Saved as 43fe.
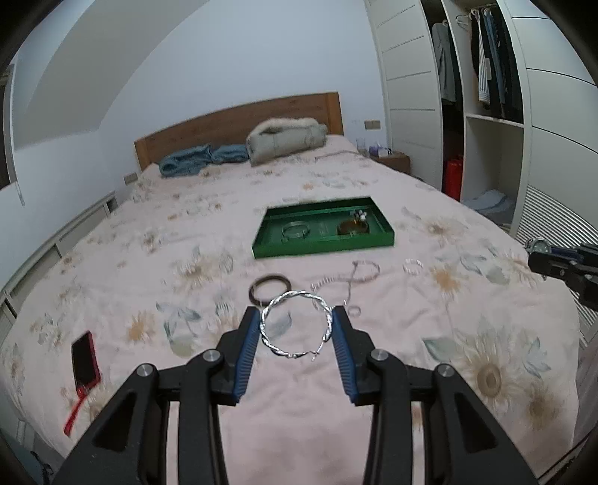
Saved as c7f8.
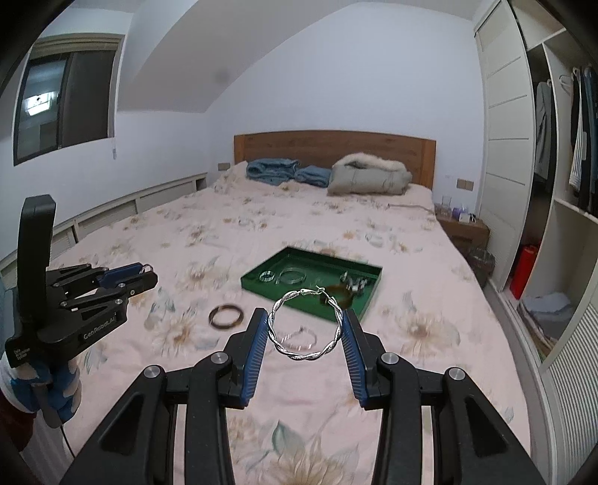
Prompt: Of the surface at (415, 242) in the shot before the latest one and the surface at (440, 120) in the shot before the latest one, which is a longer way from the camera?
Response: The surface at (440, 120) in the shot before the latest one

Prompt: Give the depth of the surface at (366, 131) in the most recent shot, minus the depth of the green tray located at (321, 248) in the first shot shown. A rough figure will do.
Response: 120 cm

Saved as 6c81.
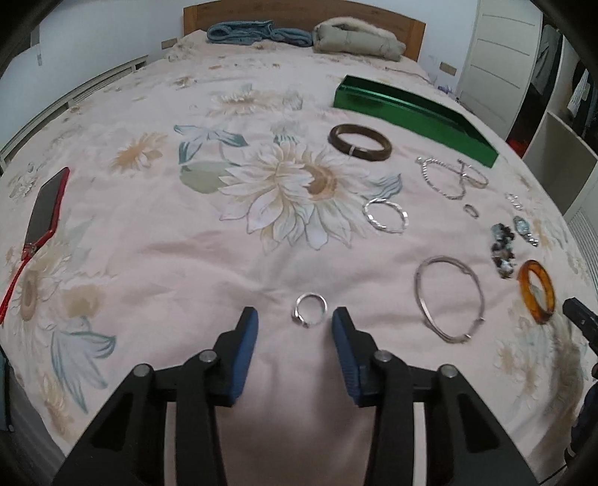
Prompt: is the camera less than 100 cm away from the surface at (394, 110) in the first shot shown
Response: No

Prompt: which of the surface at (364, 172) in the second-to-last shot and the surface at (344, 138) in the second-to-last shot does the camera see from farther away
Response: The surface at (344, 138) in the second-to-last shot

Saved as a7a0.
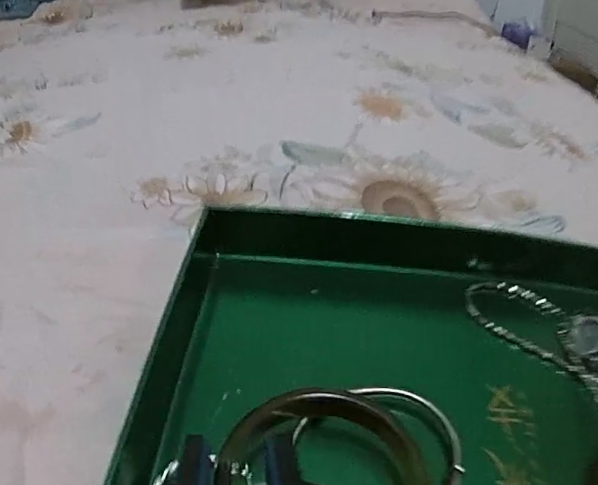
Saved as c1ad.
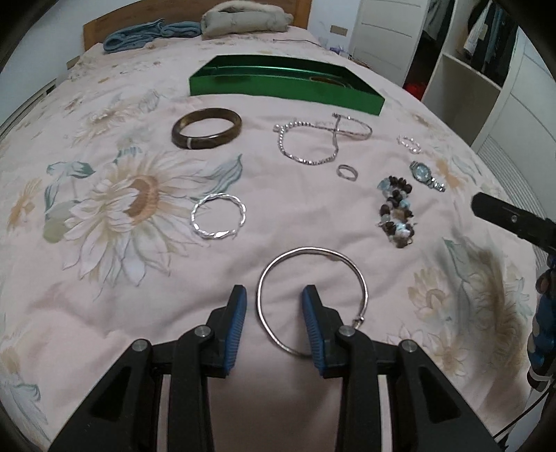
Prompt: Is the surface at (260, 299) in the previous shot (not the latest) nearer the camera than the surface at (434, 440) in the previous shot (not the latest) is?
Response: No

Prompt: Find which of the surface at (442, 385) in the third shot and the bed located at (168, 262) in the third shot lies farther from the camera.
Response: The bed located at (168, 262) in the third shot

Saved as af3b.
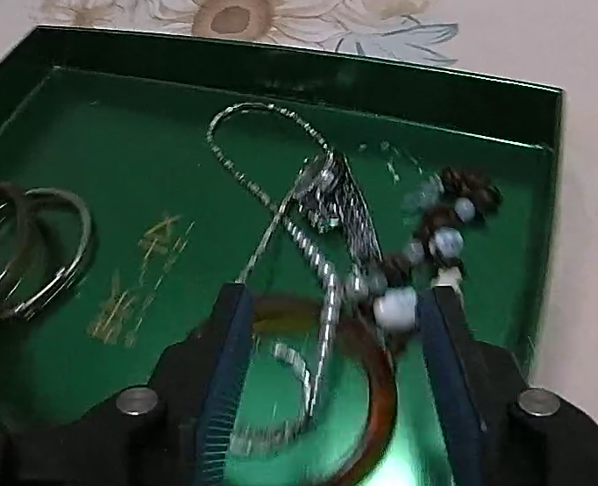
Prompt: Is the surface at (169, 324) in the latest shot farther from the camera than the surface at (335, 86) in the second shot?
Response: No

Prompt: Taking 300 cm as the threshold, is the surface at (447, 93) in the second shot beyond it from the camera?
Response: No

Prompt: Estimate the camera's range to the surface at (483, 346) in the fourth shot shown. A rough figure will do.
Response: 22 cm

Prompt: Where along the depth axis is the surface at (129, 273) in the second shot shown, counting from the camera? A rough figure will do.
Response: 19 cm

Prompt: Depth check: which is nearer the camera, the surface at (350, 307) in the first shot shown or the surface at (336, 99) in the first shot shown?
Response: The surface at (350, 307) in the first shot shown

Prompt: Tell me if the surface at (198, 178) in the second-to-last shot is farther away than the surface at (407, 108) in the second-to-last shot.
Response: No

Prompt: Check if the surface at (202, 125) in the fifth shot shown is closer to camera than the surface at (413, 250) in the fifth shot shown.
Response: No

